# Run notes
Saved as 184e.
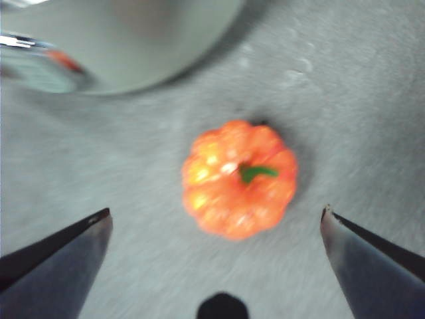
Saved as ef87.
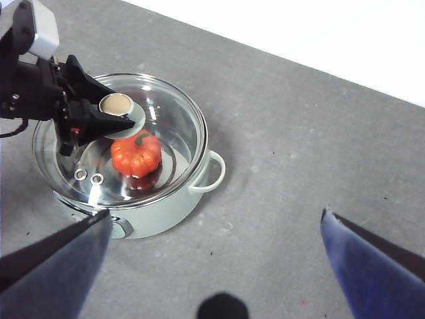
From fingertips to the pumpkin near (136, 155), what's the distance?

34.6 cm

